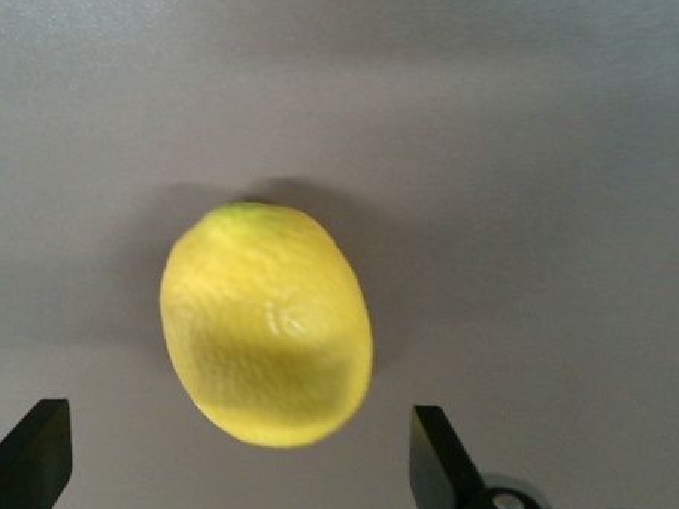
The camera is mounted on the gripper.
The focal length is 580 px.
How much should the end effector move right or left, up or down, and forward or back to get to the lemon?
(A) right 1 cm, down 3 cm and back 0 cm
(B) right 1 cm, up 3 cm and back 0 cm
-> B
